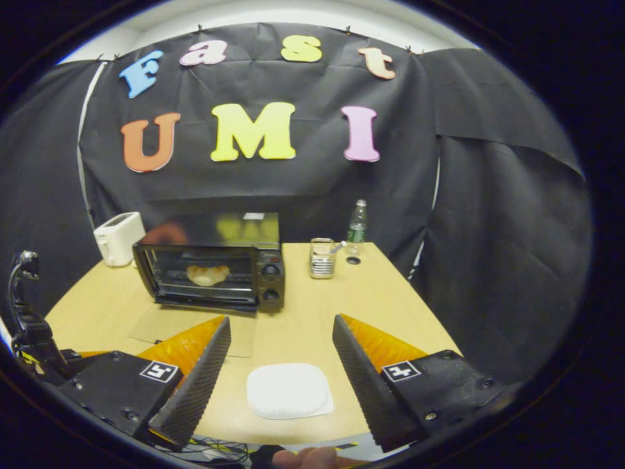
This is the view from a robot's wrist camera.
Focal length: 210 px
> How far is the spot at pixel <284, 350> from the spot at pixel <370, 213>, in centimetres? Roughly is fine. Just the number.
81
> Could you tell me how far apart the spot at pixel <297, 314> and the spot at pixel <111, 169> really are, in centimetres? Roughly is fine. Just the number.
107
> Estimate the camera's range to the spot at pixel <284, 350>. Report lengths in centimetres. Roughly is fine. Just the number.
35
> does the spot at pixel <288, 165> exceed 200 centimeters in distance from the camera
no
